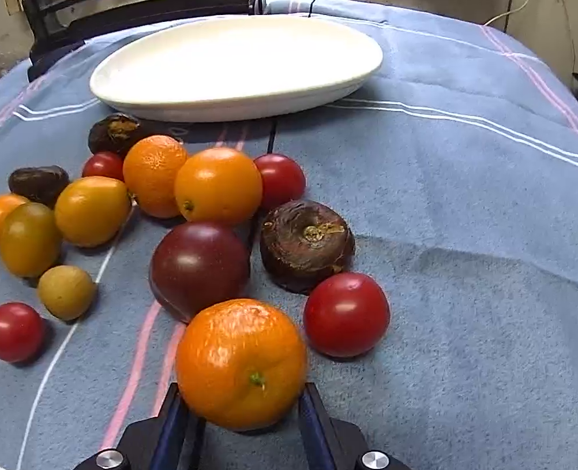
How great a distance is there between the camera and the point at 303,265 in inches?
5.61

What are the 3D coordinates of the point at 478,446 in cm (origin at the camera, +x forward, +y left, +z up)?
(10.2, -7.5, -7.3)

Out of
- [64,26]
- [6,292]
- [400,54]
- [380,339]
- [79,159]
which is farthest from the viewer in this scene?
[64,26]

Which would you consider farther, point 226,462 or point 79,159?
point 79,159

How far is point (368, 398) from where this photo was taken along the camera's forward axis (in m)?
0.12

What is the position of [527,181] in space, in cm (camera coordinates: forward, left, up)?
(20.9, -16.8, 4.6)

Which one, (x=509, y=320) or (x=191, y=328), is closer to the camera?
(x=191, y=328)

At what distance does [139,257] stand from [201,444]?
3.81 inches

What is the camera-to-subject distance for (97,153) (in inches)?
7.42

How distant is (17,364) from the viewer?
120 mm

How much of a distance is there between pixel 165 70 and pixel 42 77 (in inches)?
9.54

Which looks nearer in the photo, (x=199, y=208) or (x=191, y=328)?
(x=191, y=328)

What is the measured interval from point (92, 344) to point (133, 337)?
0.066 feet

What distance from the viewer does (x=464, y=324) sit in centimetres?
13.8

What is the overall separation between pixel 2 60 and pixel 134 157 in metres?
1.68

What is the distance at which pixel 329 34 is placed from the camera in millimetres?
337

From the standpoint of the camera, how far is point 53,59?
43.8 centimetres

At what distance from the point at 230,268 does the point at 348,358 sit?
0.186 ft

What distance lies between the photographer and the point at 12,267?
0.466 feet

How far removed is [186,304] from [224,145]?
0.13 metres

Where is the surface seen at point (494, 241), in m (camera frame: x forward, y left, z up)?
(0.170, -0.111, 0.002)

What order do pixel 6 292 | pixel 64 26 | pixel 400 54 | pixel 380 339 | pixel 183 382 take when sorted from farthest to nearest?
1. pixel 64 26
2. pixel 400 54
3. pixel 6 292
4. pixel 380 339
5. pixel 183 382

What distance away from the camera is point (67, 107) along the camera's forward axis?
0.977ft
